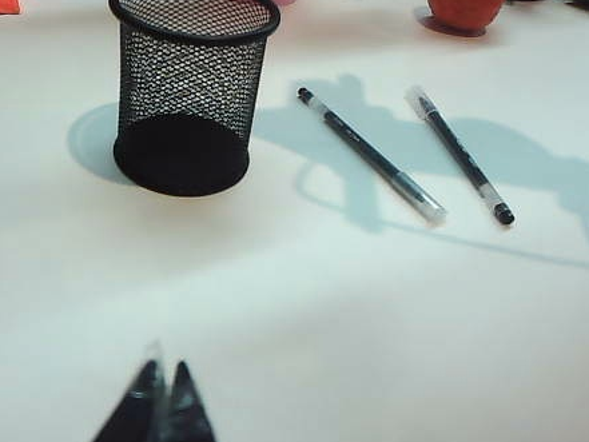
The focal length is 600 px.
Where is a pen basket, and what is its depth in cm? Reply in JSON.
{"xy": [186, 111], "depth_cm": 31.9}
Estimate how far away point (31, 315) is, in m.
0.26
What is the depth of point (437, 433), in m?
0.24
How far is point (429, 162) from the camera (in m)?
0.40
